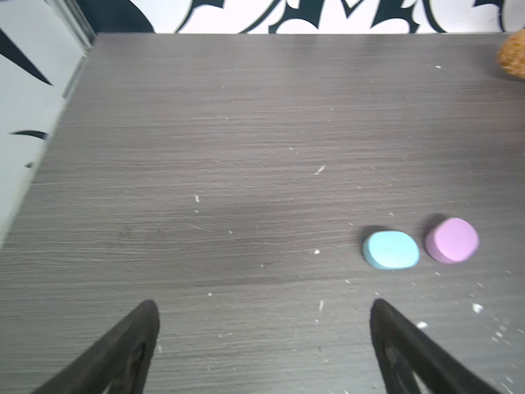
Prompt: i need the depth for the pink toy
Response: 267mm.

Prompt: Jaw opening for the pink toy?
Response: 61mm.

